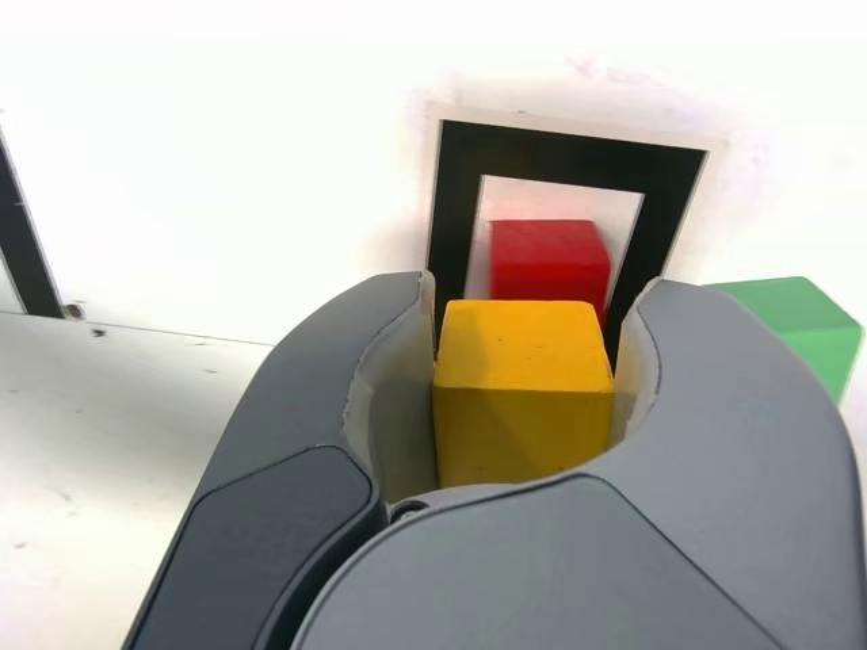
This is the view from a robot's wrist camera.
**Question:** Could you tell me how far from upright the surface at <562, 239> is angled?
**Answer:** About 0 deg.

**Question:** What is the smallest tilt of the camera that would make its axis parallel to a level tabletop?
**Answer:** About 57 deg.

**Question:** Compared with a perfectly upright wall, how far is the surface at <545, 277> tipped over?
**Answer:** About 85 deg.

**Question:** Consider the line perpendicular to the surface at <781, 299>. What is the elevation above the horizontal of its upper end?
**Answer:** About 1 deg.

